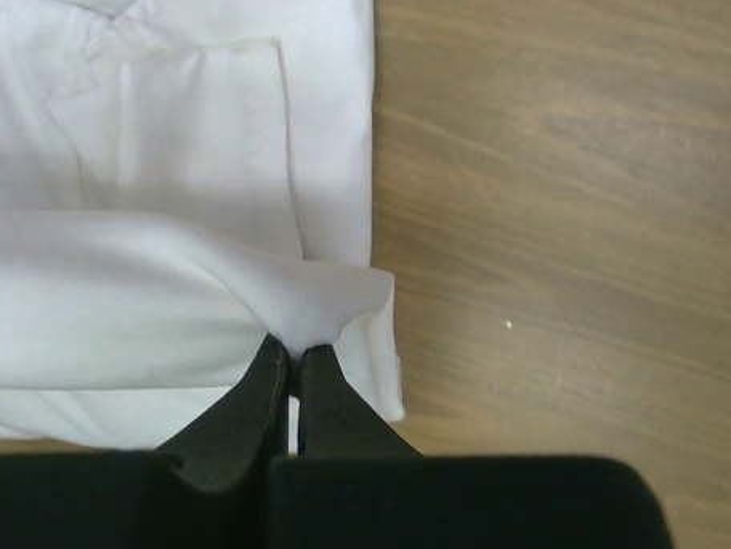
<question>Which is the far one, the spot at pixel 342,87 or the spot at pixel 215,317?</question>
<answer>spot at pixel 342,87</answer>
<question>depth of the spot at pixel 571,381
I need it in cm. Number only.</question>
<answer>30.6</answer>
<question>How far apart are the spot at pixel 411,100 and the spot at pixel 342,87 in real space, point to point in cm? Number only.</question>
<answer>3.0</answer>
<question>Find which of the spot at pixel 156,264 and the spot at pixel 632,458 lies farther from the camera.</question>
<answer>spot at pixel 632,458</answer>
